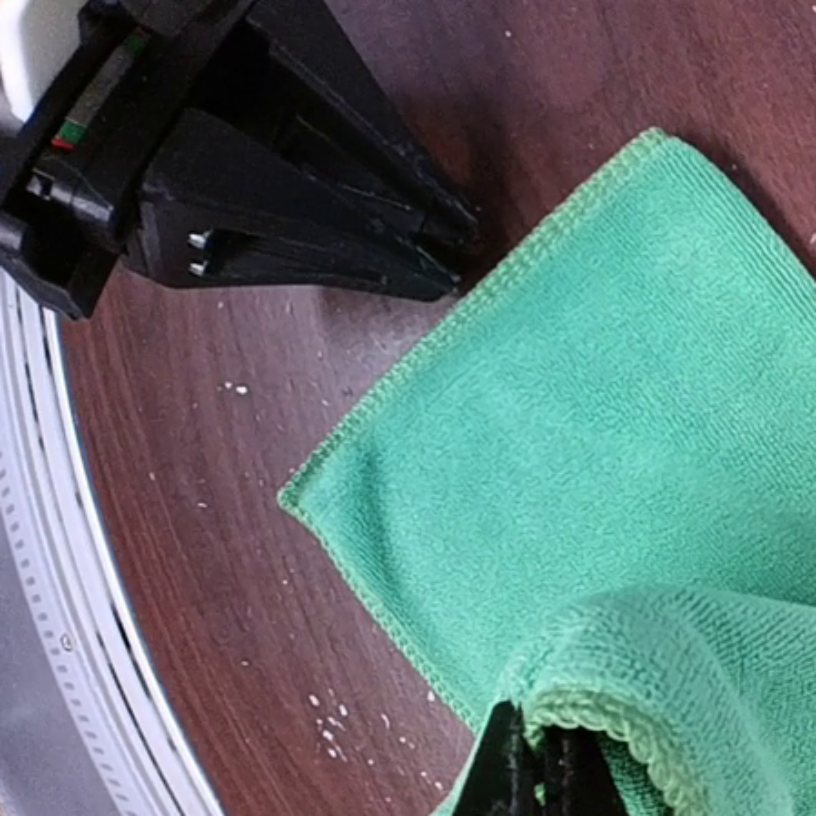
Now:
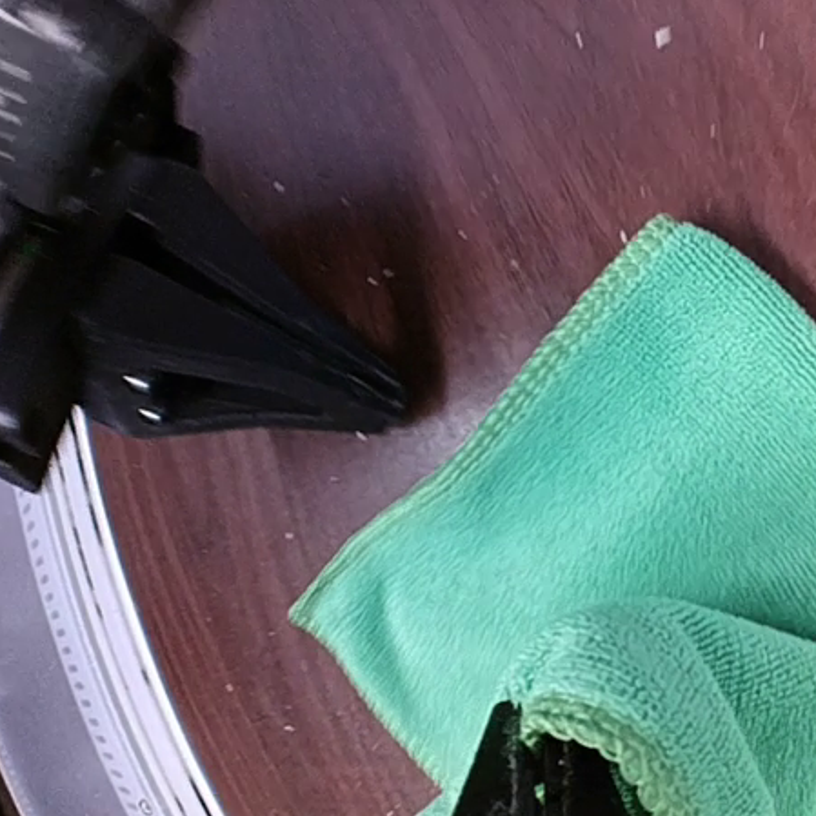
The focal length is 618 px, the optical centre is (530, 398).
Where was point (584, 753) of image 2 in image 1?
on the gripper
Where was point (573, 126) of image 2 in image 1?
out of view
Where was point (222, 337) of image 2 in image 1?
moved
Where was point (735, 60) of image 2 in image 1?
out of view
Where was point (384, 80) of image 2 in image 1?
out of view
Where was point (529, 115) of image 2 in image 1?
out of view
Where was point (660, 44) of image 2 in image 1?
out of view
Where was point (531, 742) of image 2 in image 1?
on the gripper
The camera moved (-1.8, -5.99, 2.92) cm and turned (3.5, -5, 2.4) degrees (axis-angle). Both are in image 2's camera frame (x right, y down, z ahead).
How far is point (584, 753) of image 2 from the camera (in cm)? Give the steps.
In image 1: it moves with the camera, so can't triangulate
Depth ≈ 7.3 cm
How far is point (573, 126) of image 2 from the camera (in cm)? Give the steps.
In image 1: out of view, so can't triangulate
Depth ≈ 13.9 cm
